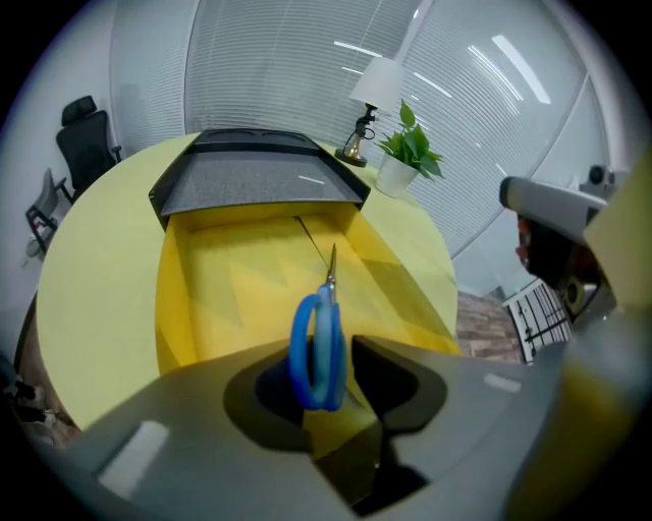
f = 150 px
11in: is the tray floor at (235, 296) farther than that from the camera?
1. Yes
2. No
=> 2
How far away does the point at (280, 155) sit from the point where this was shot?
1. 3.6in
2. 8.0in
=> 2
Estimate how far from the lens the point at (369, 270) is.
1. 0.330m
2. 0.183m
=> 2
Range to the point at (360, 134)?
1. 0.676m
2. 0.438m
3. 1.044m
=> 2
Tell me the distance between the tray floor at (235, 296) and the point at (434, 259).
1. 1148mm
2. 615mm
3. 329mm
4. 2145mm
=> 3
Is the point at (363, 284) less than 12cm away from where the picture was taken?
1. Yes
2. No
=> 2
